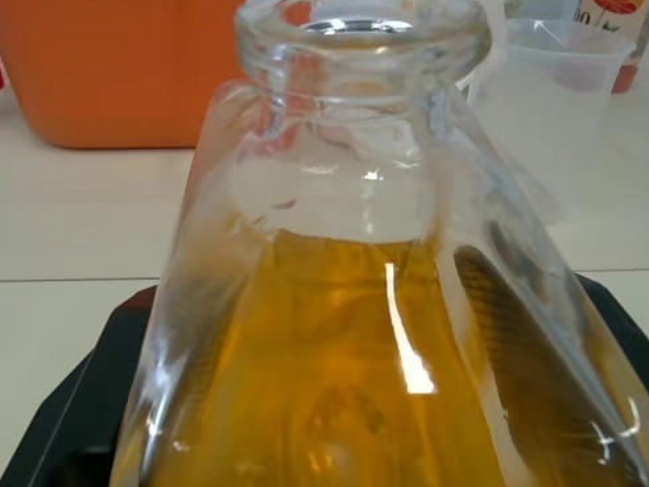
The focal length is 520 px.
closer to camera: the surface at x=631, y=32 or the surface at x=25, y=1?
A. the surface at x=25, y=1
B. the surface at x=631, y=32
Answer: A
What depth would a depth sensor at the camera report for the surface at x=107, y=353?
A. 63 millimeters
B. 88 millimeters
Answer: A
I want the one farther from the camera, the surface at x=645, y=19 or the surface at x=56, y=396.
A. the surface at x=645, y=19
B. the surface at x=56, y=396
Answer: A
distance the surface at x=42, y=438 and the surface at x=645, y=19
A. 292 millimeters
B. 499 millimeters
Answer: B
